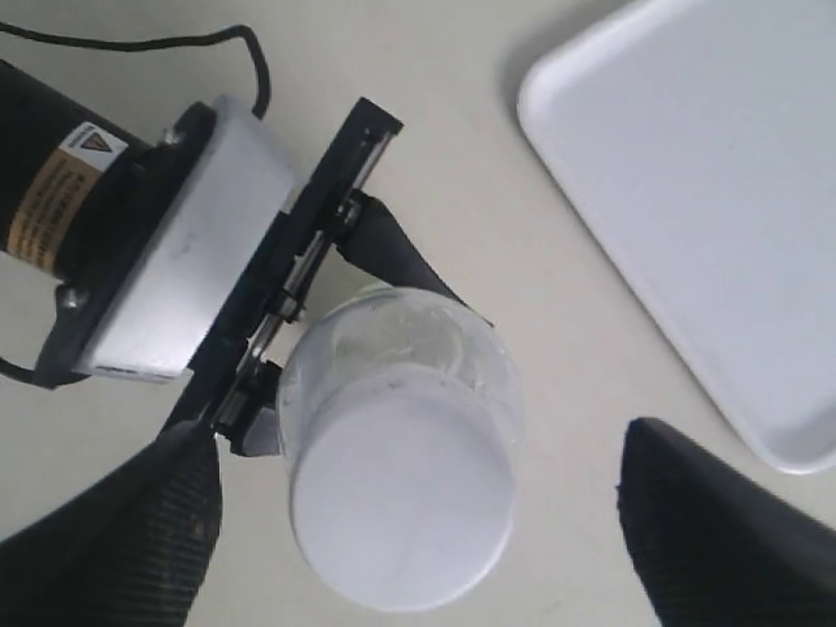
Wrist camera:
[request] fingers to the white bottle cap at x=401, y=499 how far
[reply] My estimate: 0.9 cm.
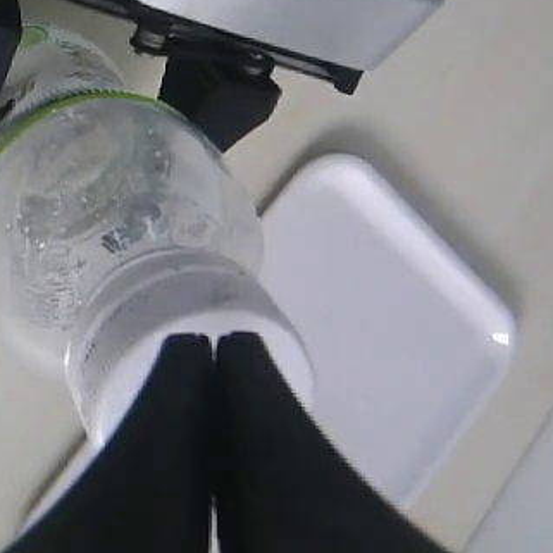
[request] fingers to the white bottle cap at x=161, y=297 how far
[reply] My estimate: 2.5 cm.
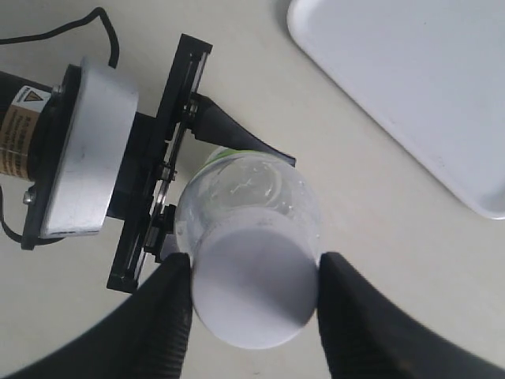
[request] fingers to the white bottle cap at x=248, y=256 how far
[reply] My estimate: 1.6 cm.
